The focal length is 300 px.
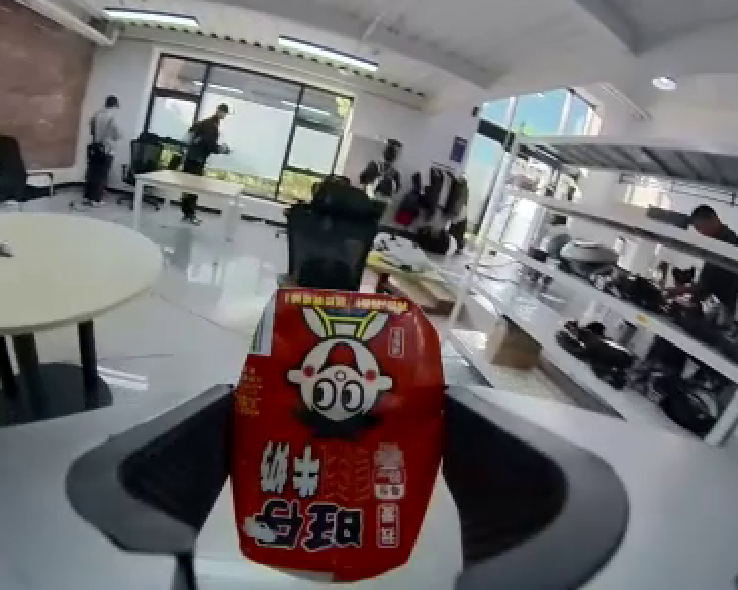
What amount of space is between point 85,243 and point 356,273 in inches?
54.50

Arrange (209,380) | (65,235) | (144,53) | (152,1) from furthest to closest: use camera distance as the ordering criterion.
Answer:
(144,53) → (152,1) → (209,380) → (65,235)

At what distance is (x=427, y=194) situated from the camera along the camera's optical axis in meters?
5.829

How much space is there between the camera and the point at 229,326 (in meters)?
2.254

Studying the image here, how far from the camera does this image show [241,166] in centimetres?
505.2

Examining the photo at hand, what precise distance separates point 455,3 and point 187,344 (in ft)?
11.747

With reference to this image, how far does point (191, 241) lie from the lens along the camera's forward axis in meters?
3.592

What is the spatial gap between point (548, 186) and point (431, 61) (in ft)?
6.955

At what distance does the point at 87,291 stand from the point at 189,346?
1.247 m

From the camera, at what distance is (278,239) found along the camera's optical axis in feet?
15.639

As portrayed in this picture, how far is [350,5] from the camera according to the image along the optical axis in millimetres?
2354

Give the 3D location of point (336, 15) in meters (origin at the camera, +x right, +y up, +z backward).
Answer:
(-0.280, 3.072, -2.551)

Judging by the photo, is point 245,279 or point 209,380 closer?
point 209,380

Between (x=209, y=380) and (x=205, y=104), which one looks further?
(x=205, y=104)

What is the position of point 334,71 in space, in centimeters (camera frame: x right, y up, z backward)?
(-53.0, 391.6, -452.2)

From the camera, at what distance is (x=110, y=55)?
11.175 ft

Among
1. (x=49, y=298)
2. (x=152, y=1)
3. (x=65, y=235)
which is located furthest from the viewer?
(x=152, y=1)

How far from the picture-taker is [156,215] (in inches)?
163.04

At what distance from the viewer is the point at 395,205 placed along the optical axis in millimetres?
5884

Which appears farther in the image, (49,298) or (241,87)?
(241,87)

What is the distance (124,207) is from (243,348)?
4.101 meters

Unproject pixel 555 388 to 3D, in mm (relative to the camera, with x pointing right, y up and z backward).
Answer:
(1515, -791, -2357)

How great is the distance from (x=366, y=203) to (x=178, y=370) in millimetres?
1507
